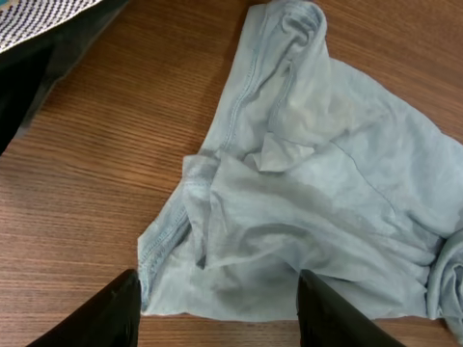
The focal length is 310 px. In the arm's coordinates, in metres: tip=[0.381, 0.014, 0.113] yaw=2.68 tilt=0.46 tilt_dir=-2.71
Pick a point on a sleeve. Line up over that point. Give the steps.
Sleeve: pixel (326, 192)
Spot straight below the gripper: (165, 206)
Error right in the picture: about 0.130 m
Error up in the picture: about 0.004 m
Picture right, in the arm's axes = (cos(yaw), sin(yaw)) = (cos(2.68), sin(2.68)) = (-0.895, 0.445)
Picture up, in the arm's axes = (-sin(yaw), cos(yaw)) = (-0.445, -0.895)
Move = error right * picture right + error up * picture up = 0.130 * (-0.895, 0.445) + 0.004 * (-0.445, -0.895) = (-0.118, 0.054) m
New position = tip + move = (0.381, 0.014) + (-0.118, 0.054) = (0.263, 0.068) m
Length of the move = sqrt((-0.118)^2 + 0.054^2) = 0.130 m
Already lined up (within 0.02 m)? 0.130 >= 0.02, so no
